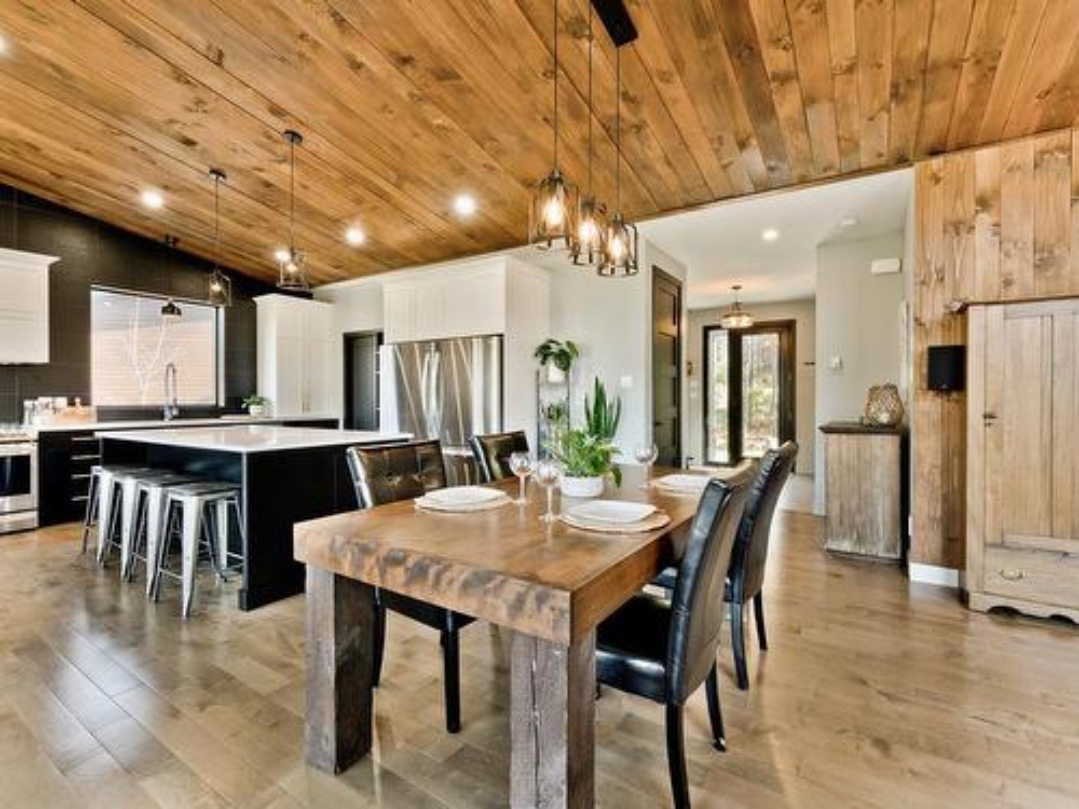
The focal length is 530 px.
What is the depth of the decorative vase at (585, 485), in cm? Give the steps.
Opposite edges: (559, 486), (605, 486)
Actual size ≈ 17.8 cm
Size in the image = 605 − 559 = 46 px
Distance from the camera = focal length × actual size / size in the image = 530 × 17.8 / 46 = 205.1 cm
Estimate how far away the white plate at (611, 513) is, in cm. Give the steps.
Opposite edges: (566, 508), (655, 512)
Actual size ≈ 28.0 cm
Size in the image = √((655 − 566)² + (512 − 508)²) = 89 px
Distance from the camera = focal length × actual size / size in the image = 530 × 28.0 / 89 = 166.7 cm
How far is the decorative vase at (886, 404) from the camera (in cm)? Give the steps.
Opposite edges: (883, 382), (883, 427)
Actual size ≈ 32.8 cm
Size in the image = 427 − 382 = 45 px
Distance from the camera = focal length × actual size / size in the image = 530 × 32.8 / 45 = 386.3 cm
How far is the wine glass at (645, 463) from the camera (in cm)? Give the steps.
Opposite edges: (640, 446), (650, 488)
Actual size ≈ 20.1 cm
Size in the image = √((650 − 640)² + (488 − 446)²) = 43 px
Distance from the camera = focal length × actual size / size in the image = 530 × 20.1 / 43 = 247.7 cm
